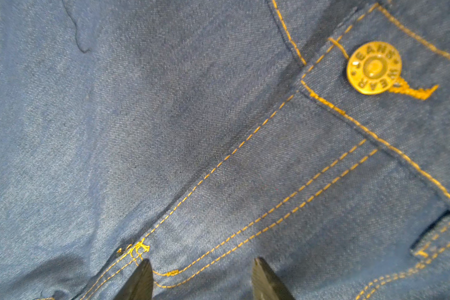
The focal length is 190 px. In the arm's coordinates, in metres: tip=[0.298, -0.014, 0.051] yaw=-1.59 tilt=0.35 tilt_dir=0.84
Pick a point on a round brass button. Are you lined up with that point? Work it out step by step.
Round brass button: at (373, 68)
Spot straight below the gripper: (213, 234)
Gap right in the image ≈ 0.067 m
Gap up in the image ≈ 0.087 m
Image right, in the arm's axes = (cos(yaw), sin(yaw)) = (cos(-1.59), sin(-1.59)) = (-0.019, -1.000)
Image up, in the arm's axes = (-sin(yaw), cos(yaw)) = (1.000, -0.019)
Move = gap right × image right + gap up × image up = 0.067 × (-0.019, -1.000) + 0.087 × (1.000, -0.019) = (0.086, -0.069) m
New position = tip + move = (0.298, -0.014) + (0.086, -0.069) = (0.384, -0.083) m
Distance to move = √(0.086² + (-0.069)²) = 0.110 m
Lined up (within 0.02 m)? 0.110 ≥ 0.02, so no
